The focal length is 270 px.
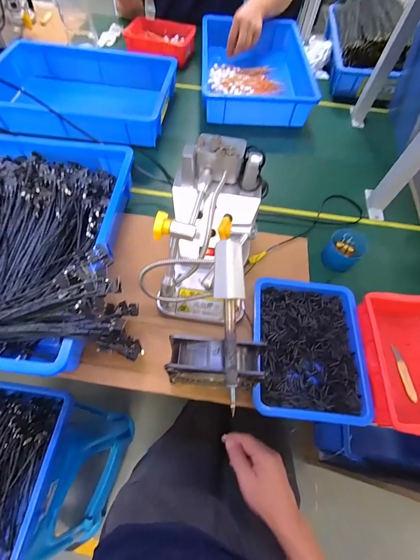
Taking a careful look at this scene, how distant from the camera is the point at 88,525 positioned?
2.484ft

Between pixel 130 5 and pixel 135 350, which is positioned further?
pixel 130 5

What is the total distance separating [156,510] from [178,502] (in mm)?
38

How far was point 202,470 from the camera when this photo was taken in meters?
0.52

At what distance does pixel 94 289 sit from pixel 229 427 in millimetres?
502

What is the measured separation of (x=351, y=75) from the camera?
2.491 ft

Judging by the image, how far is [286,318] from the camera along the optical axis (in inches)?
17.56

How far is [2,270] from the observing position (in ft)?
1.45

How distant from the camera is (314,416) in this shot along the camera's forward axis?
0.35 meters

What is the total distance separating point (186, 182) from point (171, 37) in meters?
0.76

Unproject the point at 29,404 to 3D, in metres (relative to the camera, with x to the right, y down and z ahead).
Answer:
(-0.396, 0.273, 0.581)

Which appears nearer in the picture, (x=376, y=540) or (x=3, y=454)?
(x=3, y=454)

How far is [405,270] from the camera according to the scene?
556 millimetres

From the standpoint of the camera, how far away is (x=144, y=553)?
40.0cm

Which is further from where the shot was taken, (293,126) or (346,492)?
(346,492)

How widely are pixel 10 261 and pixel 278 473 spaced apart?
21.57 inches

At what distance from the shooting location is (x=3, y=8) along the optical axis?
2.521 ft

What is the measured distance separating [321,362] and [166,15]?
4.063 ft

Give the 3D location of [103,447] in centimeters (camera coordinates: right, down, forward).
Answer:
(-32.9, 51.7, 81.9)

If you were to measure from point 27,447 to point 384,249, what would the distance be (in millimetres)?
839

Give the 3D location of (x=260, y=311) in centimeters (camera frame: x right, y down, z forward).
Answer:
(8.4, 5.2, 44.5)

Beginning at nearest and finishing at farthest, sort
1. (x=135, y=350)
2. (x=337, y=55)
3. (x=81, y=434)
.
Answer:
(x=135, y=350), (x=81, y=434), (x=337, y=55)

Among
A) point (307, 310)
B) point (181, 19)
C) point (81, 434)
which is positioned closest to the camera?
point (307, 310)
